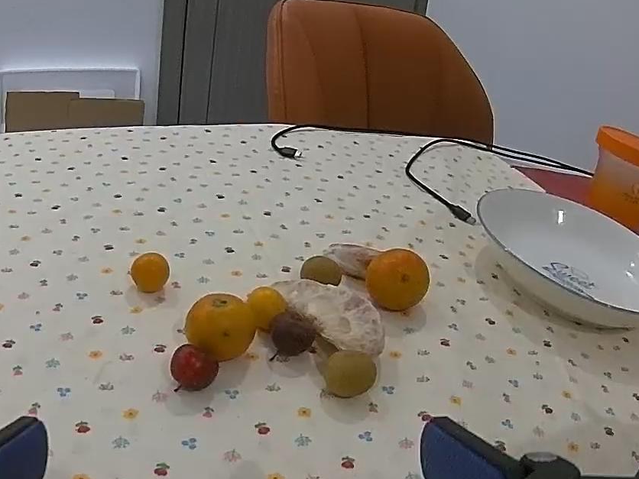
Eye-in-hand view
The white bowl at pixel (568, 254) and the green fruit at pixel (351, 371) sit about 0.32 m from each other.
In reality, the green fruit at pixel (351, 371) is 0.03 m wide.
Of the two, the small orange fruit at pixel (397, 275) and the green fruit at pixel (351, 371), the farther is the small orange fruit.
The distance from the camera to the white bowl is 0.47 m.
